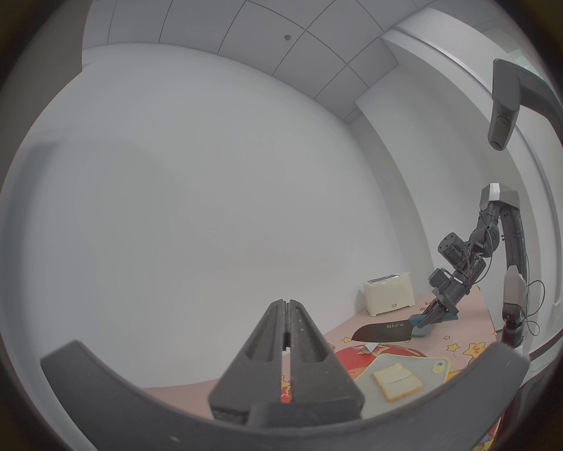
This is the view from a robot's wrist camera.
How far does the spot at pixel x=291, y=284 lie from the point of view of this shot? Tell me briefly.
It's about 55.6 cm away.
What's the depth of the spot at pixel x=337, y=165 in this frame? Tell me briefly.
Somewhere near 114.8 cm.
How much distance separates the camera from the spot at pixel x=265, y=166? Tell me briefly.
That's 69.6 cm.
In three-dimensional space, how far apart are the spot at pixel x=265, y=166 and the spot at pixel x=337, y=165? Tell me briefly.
~71.2 cm
